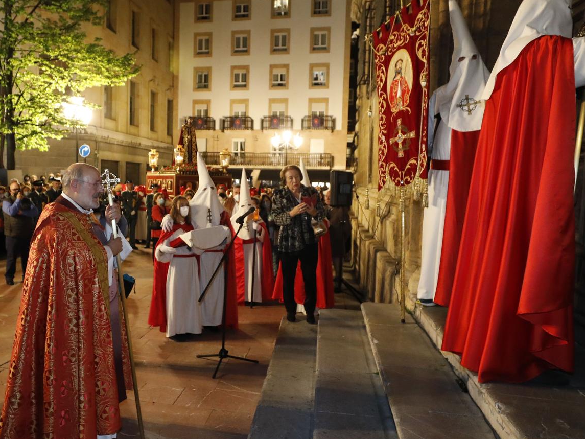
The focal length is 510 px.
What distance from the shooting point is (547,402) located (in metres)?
2.65

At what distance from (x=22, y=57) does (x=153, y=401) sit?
1405 cm

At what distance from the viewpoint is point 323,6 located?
114ft

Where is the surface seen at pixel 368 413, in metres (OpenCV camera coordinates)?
(0.48, 1.28, 3.44)

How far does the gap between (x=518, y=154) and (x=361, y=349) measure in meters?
2.57

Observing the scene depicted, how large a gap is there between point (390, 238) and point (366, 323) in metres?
2.53

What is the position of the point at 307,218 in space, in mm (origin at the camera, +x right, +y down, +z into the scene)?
(158, -12, 6112)

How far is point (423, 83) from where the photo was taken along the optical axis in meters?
4.06

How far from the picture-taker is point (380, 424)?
3.30m

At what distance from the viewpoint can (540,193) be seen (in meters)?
2.69

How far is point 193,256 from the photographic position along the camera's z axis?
20.2 feet

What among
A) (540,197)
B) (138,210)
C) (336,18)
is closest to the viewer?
(540,197)

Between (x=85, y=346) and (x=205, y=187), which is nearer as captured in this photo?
(x=85, y=346)

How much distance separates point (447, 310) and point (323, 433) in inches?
58.1

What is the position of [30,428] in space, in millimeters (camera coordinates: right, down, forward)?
(-1674, 1336, 3055)

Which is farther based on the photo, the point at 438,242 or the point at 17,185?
the point at 17,185

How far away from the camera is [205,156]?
110 ft

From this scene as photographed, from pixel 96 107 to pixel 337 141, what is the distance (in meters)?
22.3

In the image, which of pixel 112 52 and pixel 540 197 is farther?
pixel 112 52

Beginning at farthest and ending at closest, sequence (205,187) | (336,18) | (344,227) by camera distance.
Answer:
(336,18) > (344,227) > (205,187)

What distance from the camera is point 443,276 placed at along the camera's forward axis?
154 inches

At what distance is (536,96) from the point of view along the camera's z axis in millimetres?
2809

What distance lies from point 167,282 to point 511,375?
4195 millimetres
